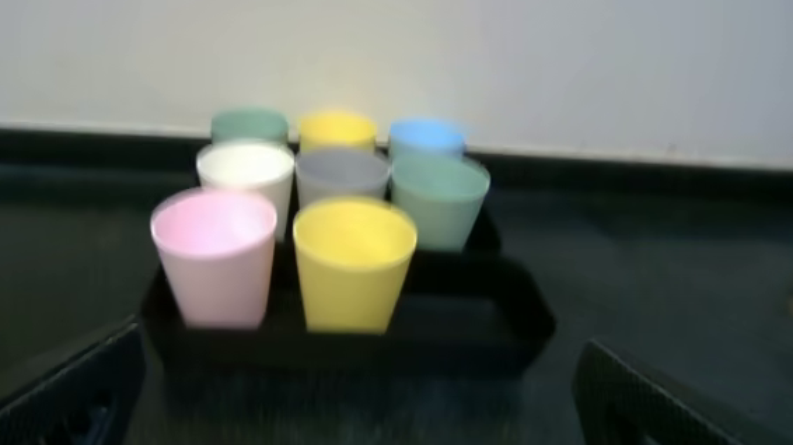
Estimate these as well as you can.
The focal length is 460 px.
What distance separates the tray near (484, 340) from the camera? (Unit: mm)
269 mm.
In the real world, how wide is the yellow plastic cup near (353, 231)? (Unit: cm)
6.4 cm.
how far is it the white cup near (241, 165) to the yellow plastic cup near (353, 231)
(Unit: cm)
12.1 cm.
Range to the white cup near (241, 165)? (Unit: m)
0.376 m.
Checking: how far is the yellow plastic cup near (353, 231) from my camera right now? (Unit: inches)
12.4 in.
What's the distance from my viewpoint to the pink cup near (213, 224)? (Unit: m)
0.300 m.
